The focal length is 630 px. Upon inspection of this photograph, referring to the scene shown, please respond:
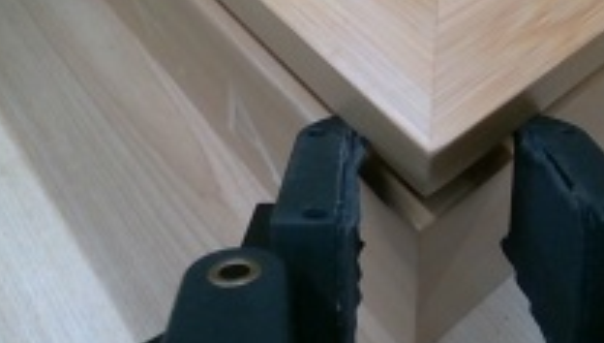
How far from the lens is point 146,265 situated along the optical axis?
0.611 feet

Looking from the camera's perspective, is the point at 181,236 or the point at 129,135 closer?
the point at 181,236

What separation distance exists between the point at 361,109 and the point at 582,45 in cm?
3.3

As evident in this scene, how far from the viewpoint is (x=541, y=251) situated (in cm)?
8.0

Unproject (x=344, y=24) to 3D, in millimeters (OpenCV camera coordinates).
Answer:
(6, -22, 92)

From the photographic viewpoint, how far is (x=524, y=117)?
89 millimetres

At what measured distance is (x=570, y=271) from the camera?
0.235ft

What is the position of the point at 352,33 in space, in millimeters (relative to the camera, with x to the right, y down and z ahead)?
(8, -20, 91)

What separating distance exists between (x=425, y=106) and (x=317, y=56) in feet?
0.059

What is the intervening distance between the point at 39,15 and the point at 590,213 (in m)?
0.229

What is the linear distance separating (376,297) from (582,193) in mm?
86

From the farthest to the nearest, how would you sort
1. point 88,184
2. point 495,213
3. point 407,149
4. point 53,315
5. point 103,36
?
point 103,36, point 88,184, point 53,315, point 495,213, point 407,149

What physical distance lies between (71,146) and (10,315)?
2.13 inches

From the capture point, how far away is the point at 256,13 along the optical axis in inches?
3.97

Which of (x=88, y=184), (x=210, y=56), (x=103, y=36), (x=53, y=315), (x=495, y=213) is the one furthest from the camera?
(x=103, y=36)

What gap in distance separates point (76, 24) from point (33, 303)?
0.348 ft

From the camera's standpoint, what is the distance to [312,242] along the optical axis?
0.070m

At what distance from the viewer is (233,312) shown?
0.063 meters

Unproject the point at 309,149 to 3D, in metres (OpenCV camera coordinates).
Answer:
(0.001, -0.003, 0.088)

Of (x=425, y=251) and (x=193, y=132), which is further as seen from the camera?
(x=193, y=132)

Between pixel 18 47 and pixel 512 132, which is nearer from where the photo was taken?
pixel 512 132

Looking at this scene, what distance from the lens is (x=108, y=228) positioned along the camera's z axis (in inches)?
7.64

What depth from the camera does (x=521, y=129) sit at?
0.288 ft
